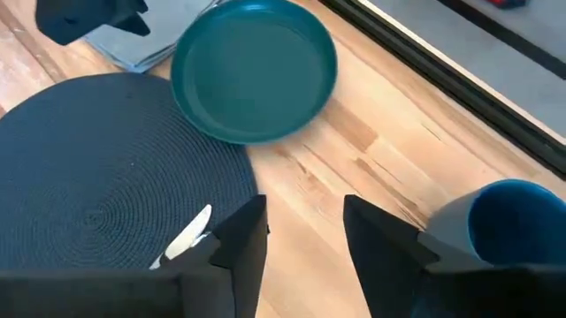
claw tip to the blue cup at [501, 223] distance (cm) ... 26.4
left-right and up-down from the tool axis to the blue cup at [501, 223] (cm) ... right by 20.1; down by 9.8
